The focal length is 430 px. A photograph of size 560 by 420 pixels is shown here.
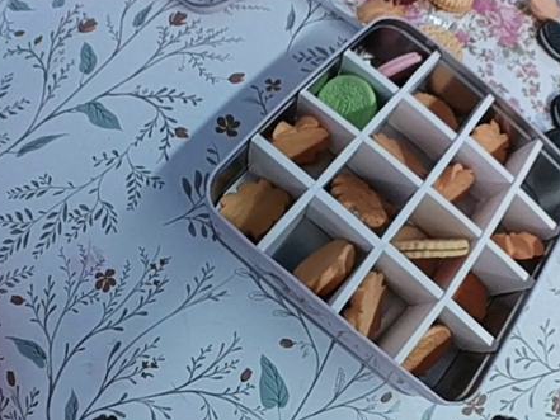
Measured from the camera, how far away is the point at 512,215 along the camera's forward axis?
0.25 metres

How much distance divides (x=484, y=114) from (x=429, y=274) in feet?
0.39

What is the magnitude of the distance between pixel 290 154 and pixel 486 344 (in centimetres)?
15.6

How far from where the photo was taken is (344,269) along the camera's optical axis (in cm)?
22.1

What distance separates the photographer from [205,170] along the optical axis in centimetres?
27.6

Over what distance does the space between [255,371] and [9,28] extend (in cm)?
33.3

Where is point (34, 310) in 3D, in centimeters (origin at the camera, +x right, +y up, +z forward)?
(-15.6, -6.1, 23.9)

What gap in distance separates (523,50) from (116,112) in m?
0.35

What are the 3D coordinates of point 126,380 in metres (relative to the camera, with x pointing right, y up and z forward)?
(-0.093, -0.100, 0.234)

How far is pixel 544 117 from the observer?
1.035 feet

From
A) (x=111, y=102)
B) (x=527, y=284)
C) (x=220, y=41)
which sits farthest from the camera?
(x=220, y=41)

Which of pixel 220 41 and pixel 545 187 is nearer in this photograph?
pixel 545 187

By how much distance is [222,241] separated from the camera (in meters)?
0.26

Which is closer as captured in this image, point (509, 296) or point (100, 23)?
point (509, 296)

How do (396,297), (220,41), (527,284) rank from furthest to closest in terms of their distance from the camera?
1. (220,41)
2. (396,297)
3. (527,284)

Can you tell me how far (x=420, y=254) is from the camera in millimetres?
215

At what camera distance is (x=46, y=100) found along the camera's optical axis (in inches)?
11.03

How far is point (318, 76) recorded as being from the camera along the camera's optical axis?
10.00 inches

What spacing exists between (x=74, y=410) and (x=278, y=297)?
0.15 m

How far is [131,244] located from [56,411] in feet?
0.38

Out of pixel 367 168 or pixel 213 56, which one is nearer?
pixel 367 168

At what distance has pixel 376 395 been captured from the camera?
0.802ft

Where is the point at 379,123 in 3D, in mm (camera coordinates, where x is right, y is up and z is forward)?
(57, 50, 243)
